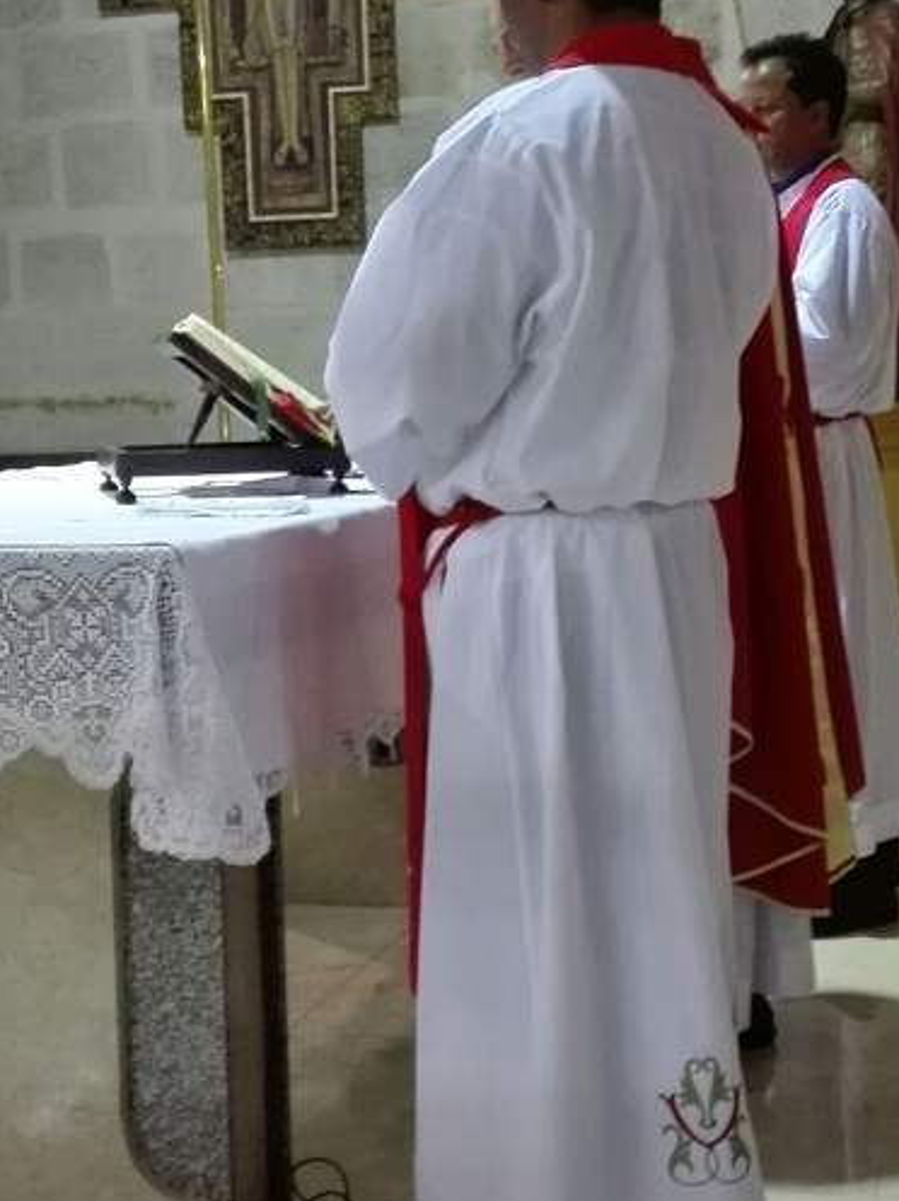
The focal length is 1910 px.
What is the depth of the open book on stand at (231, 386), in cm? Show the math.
Edges: (101, 461), (350, 461)
Actual span ≈ 33.8 cm
Span in pixels = 350 - 101 = 249 px
Distance from the camera = focal length × actual span / span in pixels = 1910 × 33.8 / 249 = 259.3 cm
